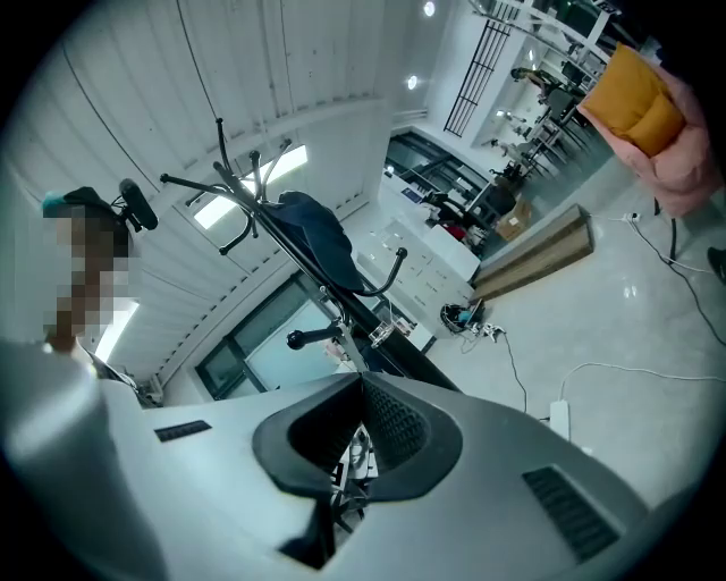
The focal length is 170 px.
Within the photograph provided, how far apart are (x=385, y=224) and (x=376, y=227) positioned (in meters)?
0.222

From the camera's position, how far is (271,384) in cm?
267.1

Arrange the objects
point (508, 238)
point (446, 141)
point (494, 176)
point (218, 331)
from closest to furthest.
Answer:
1. point (508, 238)
2. point (218, 331)
3. point (494, 176)
4. point (446, 141)

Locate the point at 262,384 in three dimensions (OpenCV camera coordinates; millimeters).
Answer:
(-1754, 1687, 2575)

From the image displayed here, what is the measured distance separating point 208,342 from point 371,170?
14.596 feet

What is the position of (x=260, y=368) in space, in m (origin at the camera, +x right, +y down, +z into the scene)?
(-1.867, 1.460, 2.740)

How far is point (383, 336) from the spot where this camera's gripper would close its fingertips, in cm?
19.1

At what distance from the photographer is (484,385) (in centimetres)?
112.3

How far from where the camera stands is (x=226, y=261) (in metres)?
2.098

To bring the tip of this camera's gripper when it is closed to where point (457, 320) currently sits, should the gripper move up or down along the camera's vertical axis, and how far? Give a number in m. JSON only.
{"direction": "down", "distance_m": 0.387}

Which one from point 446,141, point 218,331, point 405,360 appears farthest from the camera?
point 446,141

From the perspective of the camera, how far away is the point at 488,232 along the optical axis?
3144 millimetres

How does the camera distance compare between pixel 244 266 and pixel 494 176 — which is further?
pixel 494 176

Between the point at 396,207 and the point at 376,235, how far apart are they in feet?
4.535

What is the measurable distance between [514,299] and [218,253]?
12.370 ft

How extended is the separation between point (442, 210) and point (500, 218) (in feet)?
4.098

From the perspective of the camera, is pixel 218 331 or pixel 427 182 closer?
pixel 218 331

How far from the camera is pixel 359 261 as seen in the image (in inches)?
116.59

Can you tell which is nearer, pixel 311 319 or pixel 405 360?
pixel 405 360

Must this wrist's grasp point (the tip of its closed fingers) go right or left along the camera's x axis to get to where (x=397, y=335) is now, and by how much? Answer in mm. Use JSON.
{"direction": "right", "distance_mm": 71}

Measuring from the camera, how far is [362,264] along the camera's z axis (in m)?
2.960

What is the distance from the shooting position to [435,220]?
320.4 centimetres

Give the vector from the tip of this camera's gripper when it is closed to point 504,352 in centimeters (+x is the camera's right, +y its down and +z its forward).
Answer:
(126.3, 50.2, 109.4)

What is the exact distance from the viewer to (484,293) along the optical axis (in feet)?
7.195

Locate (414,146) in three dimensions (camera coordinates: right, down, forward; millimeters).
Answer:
(1969, -5270, 5116)

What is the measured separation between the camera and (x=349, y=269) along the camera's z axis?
302 mm

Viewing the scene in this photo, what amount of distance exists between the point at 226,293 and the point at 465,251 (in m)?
4.292
